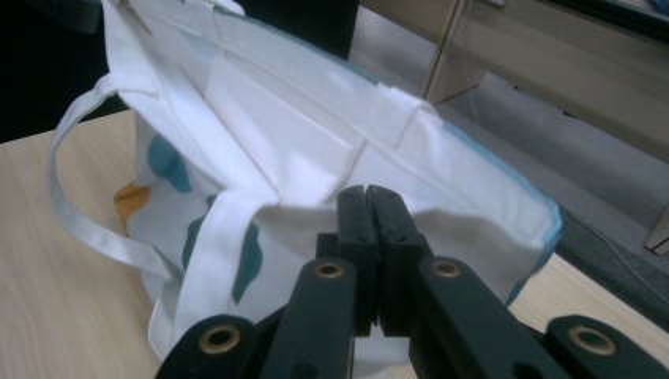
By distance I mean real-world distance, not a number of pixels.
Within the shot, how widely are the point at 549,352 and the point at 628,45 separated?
1.573 meters

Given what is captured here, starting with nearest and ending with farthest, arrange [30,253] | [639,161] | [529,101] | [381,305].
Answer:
1. [381,305]
2. [30,253]
3. [639,161]
4. [529,101]

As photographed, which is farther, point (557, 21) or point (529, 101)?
point (529, 101)

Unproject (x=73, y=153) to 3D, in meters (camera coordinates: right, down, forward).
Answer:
(-0.357, -0.048, 0.467)

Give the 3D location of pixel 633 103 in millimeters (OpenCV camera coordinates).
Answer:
(1100, -315, 1250)

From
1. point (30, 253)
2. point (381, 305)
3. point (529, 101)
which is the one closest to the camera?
point (381, 305)

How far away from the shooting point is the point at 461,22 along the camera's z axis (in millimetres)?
1494

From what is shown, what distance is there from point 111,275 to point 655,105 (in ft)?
5.459

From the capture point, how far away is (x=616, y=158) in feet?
6.391

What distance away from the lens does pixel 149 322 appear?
30.8 cm

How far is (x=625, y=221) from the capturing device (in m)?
1.598

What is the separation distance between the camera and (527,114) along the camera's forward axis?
216.7cm

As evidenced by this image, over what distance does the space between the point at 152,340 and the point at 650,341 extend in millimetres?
524

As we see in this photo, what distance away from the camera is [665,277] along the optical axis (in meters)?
1.401

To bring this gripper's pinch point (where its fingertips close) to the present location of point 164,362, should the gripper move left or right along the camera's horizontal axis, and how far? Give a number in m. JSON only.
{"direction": "left", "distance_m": 0.034}

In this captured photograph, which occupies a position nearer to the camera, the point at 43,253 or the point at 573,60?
the point at 43,253

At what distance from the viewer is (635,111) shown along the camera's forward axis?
1.258 metres

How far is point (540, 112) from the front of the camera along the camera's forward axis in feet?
7.209

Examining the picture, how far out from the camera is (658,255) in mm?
1479

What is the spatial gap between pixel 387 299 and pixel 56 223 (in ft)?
1.497

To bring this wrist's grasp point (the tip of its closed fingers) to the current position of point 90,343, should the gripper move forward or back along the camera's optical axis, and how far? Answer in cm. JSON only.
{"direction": "forward", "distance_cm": 19.8}

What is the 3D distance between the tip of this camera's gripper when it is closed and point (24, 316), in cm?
38.0

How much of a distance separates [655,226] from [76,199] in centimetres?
217.3

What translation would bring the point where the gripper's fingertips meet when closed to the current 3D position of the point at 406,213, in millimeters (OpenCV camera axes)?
(10, 0, -21)

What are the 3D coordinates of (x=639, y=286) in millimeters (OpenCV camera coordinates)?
(1224, 390, 1363)

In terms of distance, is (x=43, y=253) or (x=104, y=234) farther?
(x=43, y=253)

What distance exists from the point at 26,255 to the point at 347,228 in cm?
43.3
